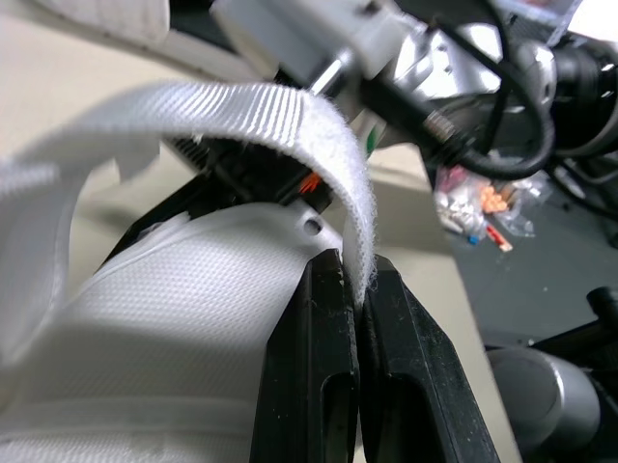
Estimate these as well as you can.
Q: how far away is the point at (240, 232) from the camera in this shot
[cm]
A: 10.7 cm
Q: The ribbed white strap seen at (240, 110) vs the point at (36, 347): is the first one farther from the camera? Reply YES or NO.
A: NO
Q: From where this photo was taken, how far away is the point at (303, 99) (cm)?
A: 7.0 cm
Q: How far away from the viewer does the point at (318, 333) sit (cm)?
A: 6.2 cm
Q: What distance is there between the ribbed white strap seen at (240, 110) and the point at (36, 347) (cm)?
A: 7.2 cm
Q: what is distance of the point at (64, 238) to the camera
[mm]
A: 88 mm
